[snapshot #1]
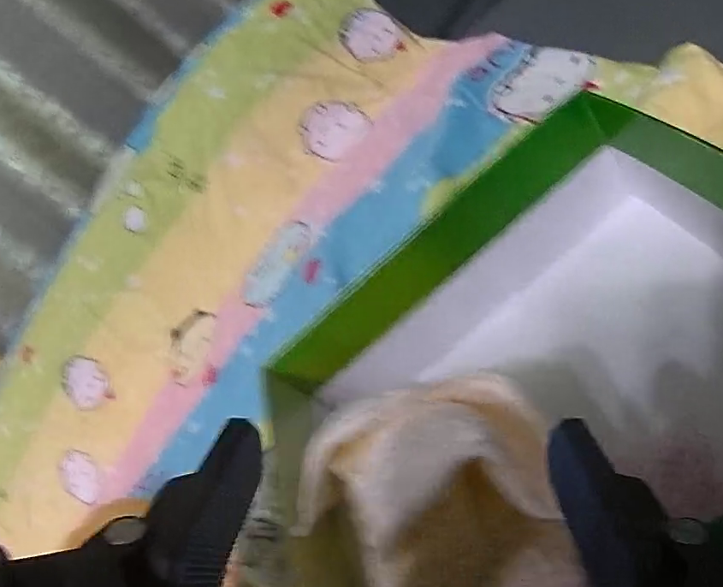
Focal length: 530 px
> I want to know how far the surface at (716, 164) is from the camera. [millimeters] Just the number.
144
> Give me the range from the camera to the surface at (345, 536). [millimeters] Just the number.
191
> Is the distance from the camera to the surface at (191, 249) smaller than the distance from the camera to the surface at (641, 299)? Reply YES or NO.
NO
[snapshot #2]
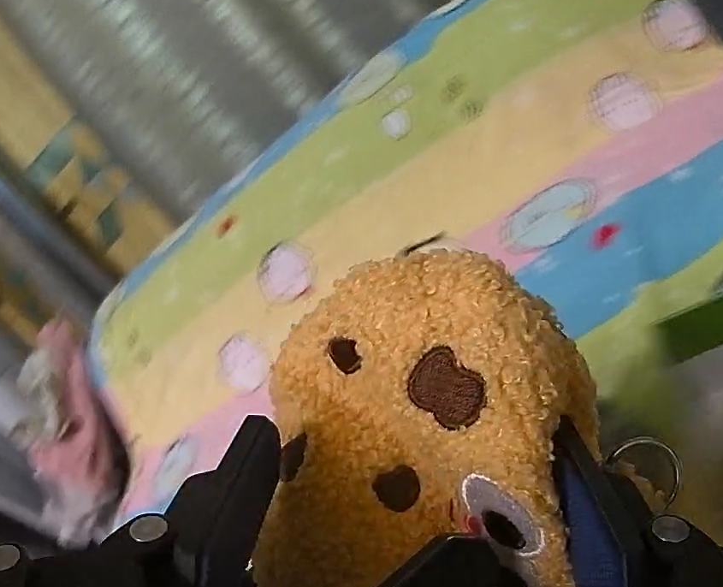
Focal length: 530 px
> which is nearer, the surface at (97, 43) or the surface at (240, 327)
surface at (240, 327)
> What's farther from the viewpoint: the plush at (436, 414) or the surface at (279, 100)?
surface at (279, 100)
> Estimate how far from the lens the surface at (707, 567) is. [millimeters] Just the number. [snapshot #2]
61
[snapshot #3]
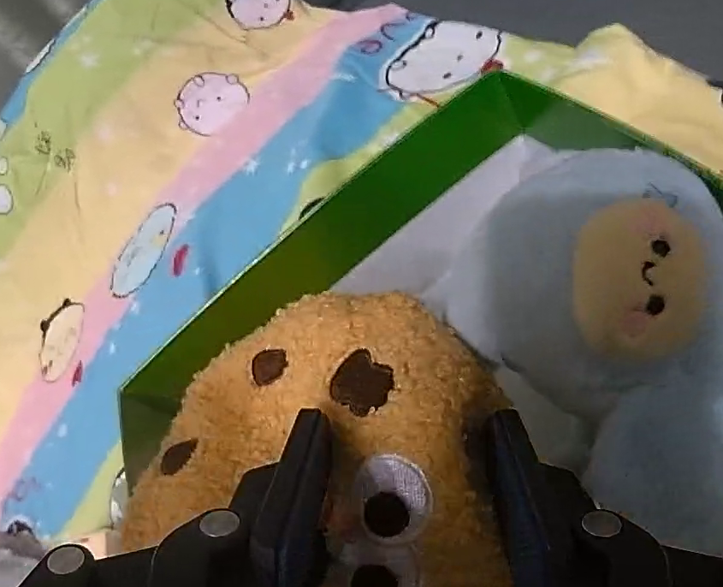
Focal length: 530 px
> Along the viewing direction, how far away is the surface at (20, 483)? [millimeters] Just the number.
414
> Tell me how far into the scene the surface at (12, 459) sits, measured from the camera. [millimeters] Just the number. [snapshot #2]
1367
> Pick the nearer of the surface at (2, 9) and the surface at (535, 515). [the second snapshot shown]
surface at (535, 515)
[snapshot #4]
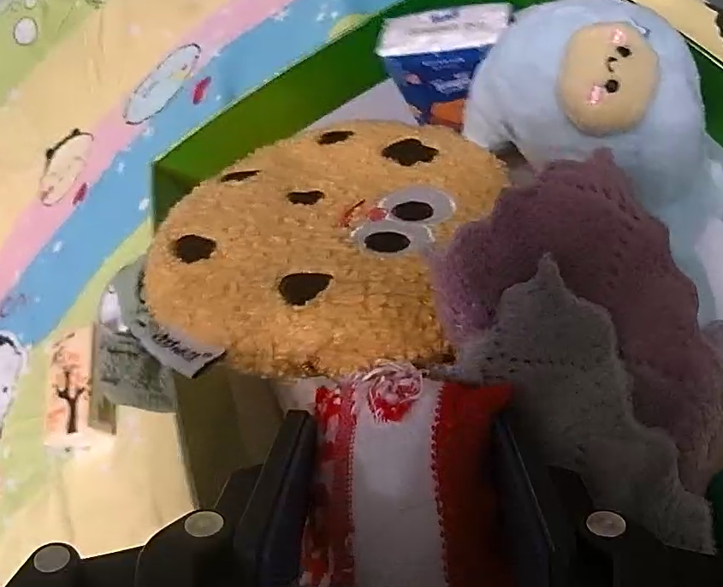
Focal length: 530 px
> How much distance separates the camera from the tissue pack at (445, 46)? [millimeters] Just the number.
175
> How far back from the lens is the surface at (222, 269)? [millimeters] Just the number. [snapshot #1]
611
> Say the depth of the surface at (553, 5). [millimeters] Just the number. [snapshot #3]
334
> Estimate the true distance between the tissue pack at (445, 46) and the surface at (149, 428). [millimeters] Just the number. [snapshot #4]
241
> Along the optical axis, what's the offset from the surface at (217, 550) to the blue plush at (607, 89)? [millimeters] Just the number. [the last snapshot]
39
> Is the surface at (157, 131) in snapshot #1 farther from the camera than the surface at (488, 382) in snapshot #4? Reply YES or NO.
YES
